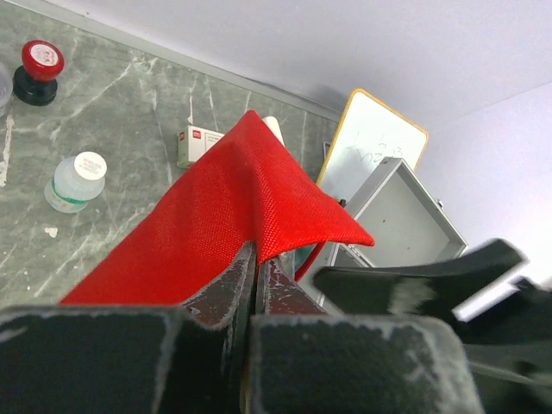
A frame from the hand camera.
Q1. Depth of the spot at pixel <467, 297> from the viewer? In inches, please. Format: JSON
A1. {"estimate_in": 8.0}

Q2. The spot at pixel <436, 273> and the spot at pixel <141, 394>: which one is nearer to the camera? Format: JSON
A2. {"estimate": "spot at pixel <141, 394>"}

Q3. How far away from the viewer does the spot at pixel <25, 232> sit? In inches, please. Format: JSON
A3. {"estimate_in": 13.9}

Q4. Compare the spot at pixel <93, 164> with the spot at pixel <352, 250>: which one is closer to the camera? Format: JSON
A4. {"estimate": "spot at pixel <93, 164>"}

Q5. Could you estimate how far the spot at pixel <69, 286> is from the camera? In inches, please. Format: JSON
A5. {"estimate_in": 14.5}

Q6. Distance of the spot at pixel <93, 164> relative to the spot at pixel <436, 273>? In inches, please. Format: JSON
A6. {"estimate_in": 12.0}

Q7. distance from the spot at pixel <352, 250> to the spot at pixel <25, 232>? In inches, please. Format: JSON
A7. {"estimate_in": 16.7}

